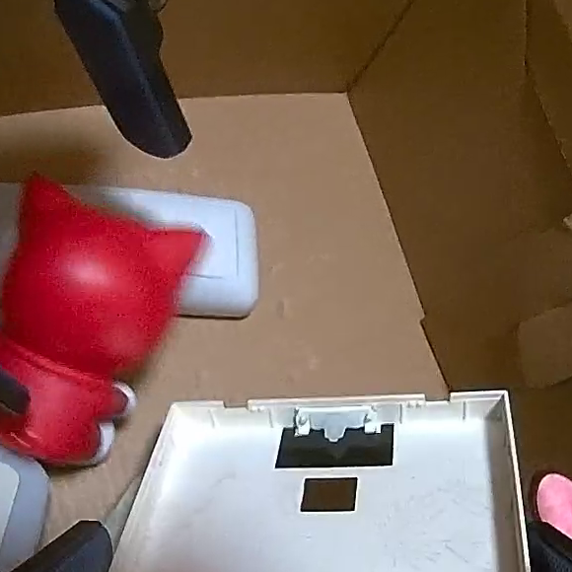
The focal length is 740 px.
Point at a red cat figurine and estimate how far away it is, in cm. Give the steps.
Pixel: (90, 286)
Edges: (1, 294), (146, 358)
Size in pixels = √((146 - 1)² + (358 - 294)²) = 158 px
Real size ≈ 3.7 cm
Distance = focal length × real size / size in pixels = 740 × 3.7 / 158 = 17.3 cm
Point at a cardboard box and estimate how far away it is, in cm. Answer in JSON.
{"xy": [413, 68], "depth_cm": 21.7}
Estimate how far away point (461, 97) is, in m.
0.199
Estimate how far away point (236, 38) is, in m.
0.223
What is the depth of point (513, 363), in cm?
19.9
